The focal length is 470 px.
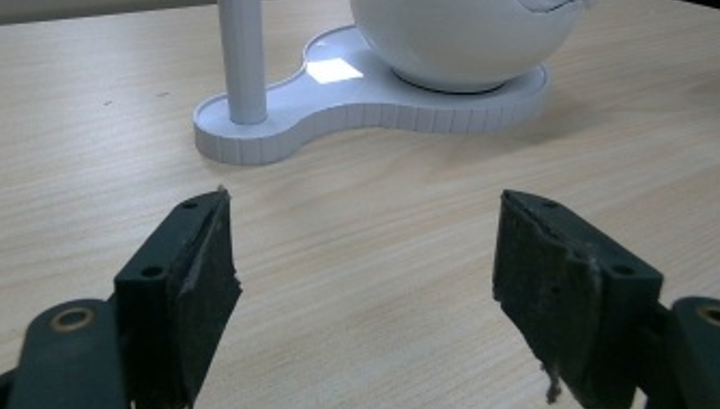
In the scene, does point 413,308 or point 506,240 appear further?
point 413,308

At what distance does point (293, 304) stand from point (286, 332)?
0.012 metres

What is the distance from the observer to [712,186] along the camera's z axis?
0.244 meters

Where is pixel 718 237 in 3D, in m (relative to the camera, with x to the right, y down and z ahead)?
(0.153, 0.014, 0.210)

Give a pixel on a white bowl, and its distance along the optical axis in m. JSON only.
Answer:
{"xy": [458, 33], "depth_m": 0.233}

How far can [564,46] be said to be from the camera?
40.7cm

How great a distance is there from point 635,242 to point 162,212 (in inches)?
7.82

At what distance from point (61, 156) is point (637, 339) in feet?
0.805

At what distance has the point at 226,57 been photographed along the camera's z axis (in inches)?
8.49

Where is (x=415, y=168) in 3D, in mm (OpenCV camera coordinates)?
(27, -18, 235)

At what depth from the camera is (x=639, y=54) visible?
0.400m

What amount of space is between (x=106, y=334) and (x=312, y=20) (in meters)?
0.422

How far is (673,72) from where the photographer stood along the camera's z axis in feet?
1.221

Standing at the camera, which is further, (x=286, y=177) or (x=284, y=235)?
(x=286, y=177)

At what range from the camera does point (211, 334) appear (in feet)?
0.275

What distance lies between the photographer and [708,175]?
251 mm

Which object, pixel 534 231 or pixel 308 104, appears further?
pixel 308 104

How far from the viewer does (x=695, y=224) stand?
0.216m
